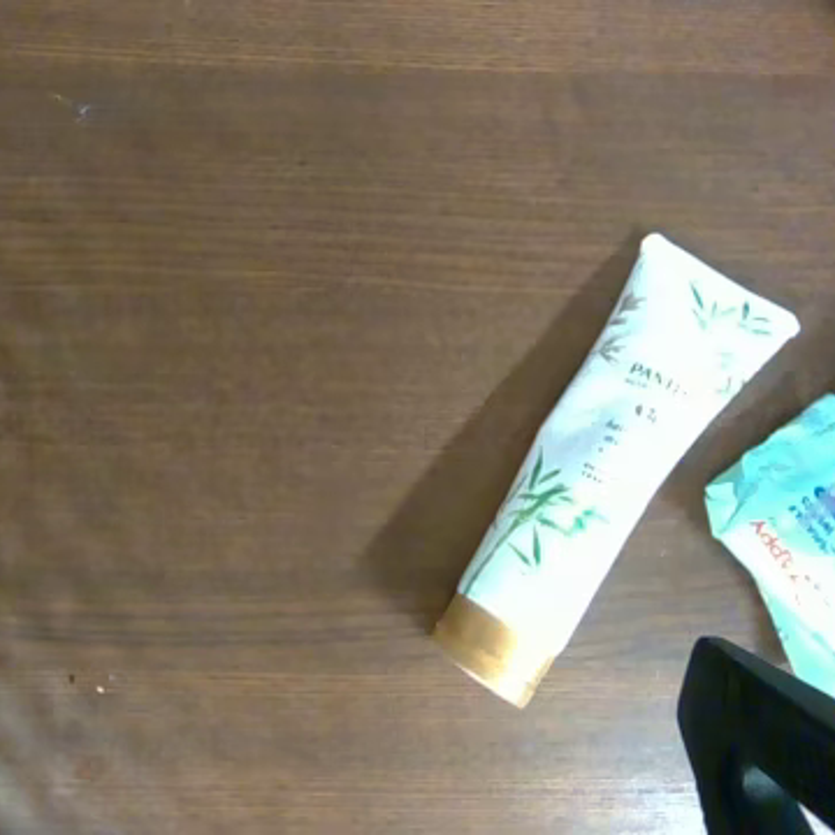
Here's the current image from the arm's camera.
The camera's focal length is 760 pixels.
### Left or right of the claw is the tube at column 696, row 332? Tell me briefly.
Right, no doubt.

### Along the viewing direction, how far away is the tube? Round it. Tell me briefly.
The tube sits about 33 centimetres away.

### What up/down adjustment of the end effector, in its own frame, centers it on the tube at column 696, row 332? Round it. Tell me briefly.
Shift 4 centimetres down.

